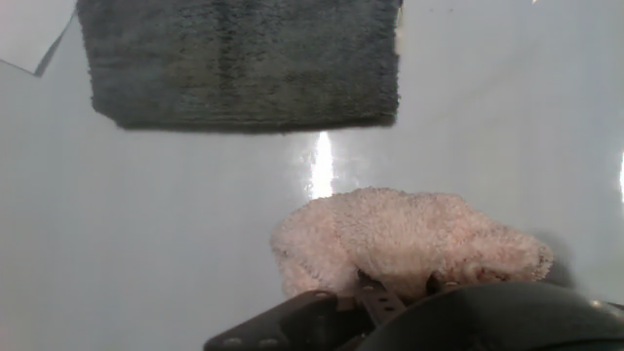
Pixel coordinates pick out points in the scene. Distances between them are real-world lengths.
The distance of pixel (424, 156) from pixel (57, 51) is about 0.268 meters.
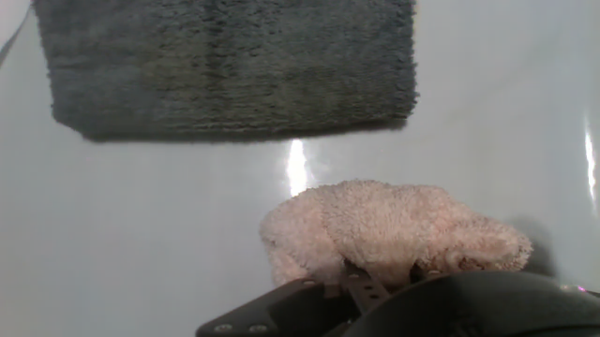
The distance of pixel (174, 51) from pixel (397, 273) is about 0.163 meters.
